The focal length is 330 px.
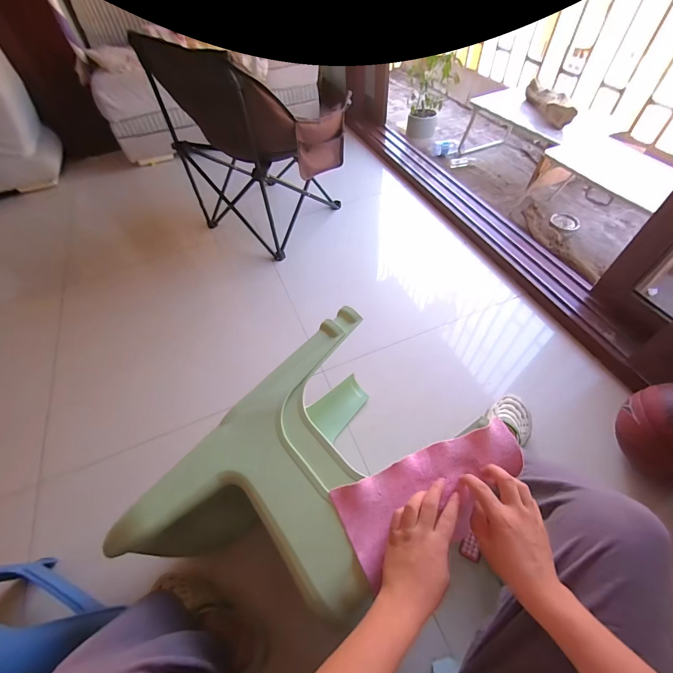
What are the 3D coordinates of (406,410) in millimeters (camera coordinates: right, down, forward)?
(217, 229, 1010)

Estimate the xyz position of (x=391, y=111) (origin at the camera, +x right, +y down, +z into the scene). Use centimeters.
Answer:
(38.7, -159.6, 232.0)

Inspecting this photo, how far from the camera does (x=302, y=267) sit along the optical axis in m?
1.442

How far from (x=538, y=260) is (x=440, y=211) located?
462mm

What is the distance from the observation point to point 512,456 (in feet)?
1.570

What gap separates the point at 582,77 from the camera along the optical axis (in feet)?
5.234

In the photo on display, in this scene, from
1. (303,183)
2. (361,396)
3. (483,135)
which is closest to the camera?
(361,396)

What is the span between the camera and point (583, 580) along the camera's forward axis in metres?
0.375

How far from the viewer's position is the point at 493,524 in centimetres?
39.2

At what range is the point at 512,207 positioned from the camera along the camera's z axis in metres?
1.516

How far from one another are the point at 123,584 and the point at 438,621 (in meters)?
0.816

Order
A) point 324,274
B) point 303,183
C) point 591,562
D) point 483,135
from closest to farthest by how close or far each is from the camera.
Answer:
point 591,562
point 303,183
point 324,274
point 483,135

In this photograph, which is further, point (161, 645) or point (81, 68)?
point (81, 68)

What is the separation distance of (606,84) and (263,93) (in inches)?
66.09

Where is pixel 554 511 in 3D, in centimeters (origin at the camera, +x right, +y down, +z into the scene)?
(30.8, 24.7, 46.4)

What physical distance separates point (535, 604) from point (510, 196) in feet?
5.467

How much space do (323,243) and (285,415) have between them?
1.133 m

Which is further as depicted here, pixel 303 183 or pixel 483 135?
pixel 483 135

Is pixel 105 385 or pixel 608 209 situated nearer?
pixel 105 385

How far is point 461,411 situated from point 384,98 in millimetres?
1677

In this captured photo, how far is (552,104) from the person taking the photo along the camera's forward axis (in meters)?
1.339

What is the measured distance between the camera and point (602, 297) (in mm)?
1030

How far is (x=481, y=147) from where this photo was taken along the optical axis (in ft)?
6.119
